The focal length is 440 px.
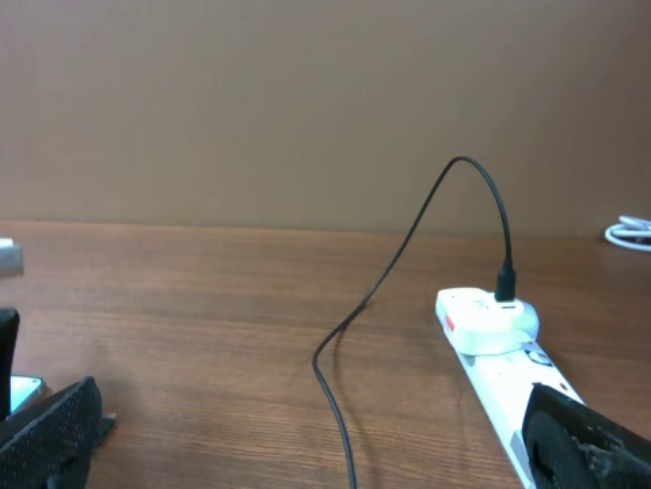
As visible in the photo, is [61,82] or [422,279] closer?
[422,279]

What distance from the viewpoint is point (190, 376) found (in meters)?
0.366

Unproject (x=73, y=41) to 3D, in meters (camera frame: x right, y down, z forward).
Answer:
(-0.334, -0.269, 0.570)

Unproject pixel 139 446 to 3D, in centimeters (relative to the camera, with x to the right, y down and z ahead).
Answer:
(-13.0, 14.1, 30.2)

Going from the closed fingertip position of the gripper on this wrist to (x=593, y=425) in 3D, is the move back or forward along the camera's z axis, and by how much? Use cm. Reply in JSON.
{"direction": "back", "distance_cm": 2.0}

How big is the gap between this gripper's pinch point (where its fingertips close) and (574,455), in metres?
0.050

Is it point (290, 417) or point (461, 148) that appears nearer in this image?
point (290, 417)

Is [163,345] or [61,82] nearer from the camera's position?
[163,345]

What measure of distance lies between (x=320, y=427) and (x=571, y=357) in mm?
230

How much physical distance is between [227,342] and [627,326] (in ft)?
1.251

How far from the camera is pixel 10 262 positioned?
0.319 meters

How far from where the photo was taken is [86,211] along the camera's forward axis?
0.679m

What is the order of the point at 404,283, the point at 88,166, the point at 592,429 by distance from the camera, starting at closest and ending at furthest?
the point at 592,429, the point at 404,283, the point at 88,166

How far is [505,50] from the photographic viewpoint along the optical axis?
0.527m

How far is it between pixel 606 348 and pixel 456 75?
0.347 meters

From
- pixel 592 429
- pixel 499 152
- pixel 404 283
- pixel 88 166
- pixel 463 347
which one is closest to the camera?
pixel 592 429

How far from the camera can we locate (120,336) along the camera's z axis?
41.5 centimetres

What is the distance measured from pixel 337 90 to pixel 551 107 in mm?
267

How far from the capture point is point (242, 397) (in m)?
0.345

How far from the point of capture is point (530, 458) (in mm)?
94

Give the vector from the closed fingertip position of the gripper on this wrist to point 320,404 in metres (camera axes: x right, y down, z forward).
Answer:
(-0.001, 0.088, 0.243)

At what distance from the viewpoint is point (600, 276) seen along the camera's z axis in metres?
0.515

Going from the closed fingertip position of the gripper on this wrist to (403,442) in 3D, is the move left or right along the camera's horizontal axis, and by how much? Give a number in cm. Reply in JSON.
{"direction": "right", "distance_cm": 5.7}

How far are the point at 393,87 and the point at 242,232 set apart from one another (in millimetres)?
287

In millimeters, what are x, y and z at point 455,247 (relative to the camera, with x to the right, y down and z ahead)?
(172, 5, 589)

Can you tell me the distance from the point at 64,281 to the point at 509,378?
0.485 m

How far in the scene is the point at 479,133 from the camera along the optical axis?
0.572 metres
